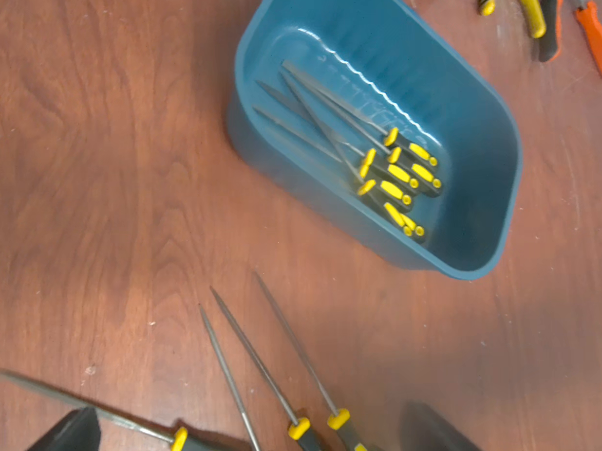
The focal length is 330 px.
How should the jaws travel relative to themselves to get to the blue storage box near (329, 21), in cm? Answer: right by 6.7cm; up by 11.0cm; forward by 27.1cm
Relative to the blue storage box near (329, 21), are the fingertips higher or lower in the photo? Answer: lower
